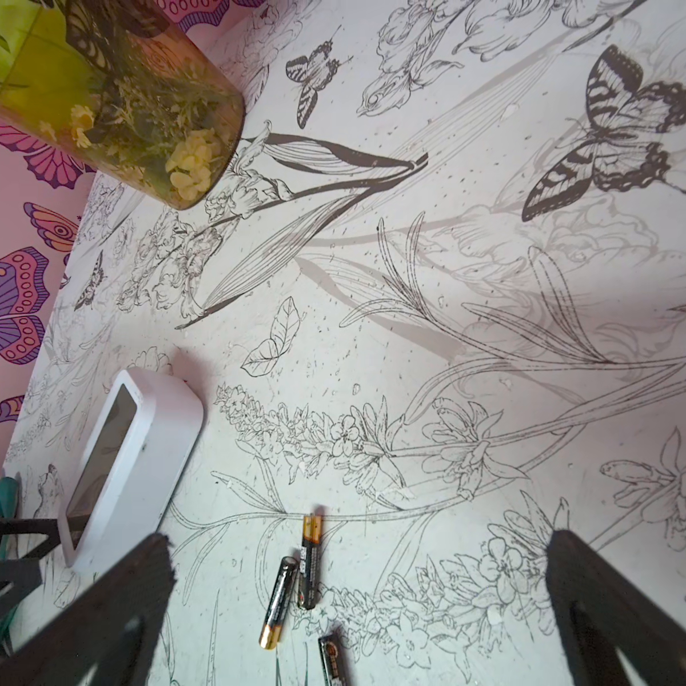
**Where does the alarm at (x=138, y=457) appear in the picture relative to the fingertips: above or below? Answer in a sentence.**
The alarm at (x=138, y=457) appears above the fingertips in the picture.

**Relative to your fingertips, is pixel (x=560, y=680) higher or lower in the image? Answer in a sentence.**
In the image, pixel (x=560, y=680) appears lower than the fingertips.

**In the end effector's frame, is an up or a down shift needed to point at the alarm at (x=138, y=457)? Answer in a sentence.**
You'd move down.

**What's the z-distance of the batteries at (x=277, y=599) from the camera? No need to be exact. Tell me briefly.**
Approximately 0.22 meters.

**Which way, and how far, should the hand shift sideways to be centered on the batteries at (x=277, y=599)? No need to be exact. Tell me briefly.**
0.05 meters left or so.

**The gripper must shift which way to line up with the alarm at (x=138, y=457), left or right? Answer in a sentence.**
I'm going with left.

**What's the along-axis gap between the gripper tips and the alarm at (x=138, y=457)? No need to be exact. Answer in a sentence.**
I'd say 0.14 meters.

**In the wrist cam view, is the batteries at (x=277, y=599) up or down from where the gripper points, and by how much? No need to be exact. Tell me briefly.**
A correction of 0.13 meters down.

